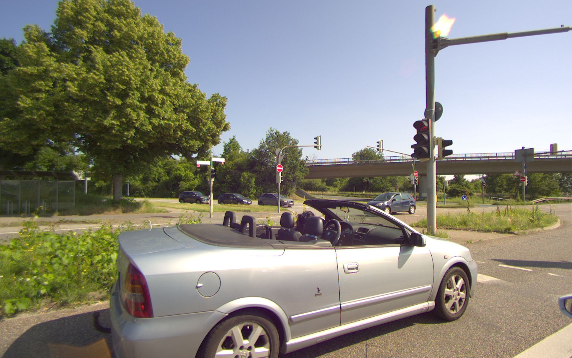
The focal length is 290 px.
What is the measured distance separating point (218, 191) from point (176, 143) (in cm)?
2780

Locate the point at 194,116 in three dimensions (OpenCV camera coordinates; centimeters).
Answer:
(-623, -415, 1953)

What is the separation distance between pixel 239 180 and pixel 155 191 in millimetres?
19600

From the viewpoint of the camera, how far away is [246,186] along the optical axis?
48.9 m

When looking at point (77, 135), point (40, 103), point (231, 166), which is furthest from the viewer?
point (231, 166)

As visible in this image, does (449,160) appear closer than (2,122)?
No

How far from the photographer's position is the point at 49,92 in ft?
59.8

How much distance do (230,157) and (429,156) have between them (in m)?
46.8

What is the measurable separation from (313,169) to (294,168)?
11.3 meters

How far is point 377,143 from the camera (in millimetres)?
29881

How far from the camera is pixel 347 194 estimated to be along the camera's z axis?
72494 millimetres

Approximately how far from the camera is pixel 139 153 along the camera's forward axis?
2102 centimetres

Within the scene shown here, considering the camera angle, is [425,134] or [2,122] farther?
[2,122]

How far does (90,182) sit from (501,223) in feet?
245

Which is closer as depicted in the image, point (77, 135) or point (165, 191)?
point (77, 135)

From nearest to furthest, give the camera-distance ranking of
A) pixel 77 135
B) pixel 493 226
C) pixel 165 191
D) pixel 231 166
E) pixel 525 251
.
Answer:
pixel 525 251
pixel 493 226
pixel 77 135
pixel 231 166
pixel 165 191

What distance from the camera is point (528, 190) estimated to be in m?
65.7

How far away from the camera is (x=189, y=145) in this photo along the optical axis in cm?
1947

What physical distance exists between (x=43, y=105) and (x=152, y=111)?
5.42 metres

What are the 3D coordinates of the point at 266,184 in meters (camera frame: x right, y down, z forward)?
(-3.59, 0.58, 48.85)

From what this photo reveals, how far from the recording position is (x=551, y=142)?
33681 mm

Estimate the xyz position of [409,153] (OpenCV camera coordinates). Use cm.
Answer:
(379, -82, 917)

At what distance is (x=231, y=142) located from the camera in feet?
179
